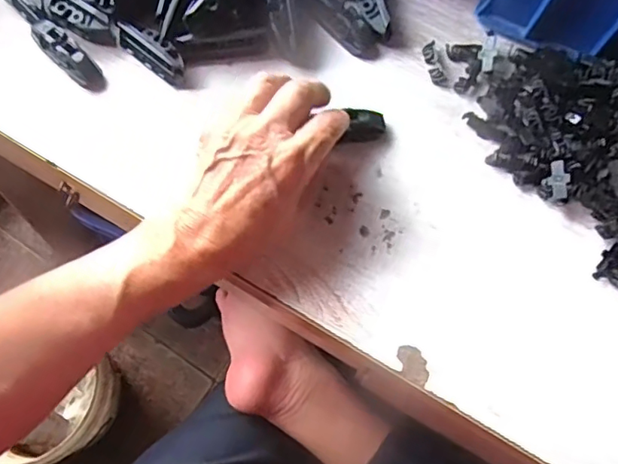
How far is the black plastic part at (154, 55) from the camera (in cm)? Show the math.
Edges: (116, 25), (184, 76)
Actual size ≈ 6.6 cm
Apparent size = √((184 − 116)² + (76 − 25)²) = 85 px
Focal length ≈ 550 px
Distance = focal length × actual size ÷ apparent size = 550 × 6.6 ÷ 85 = 42.7 cm
